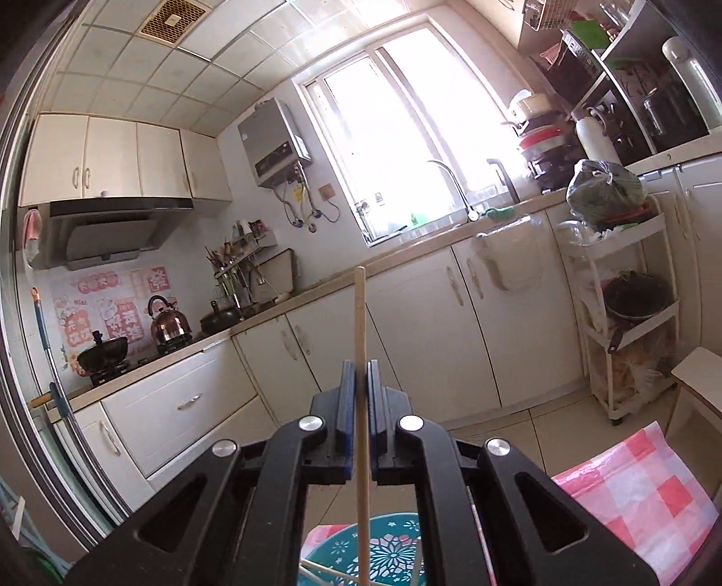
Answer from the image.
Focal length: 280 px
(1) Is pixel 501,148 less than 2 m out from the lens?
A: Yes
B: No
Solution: A
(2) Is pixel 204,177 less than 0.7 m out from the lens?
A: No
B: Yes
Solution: A
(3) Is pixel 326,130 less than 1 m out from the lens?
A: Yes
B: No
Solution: B
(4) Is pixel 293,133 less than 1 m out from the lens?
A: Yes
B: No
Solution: B
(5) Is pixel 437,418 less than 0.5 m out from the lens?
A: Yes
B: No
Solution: B
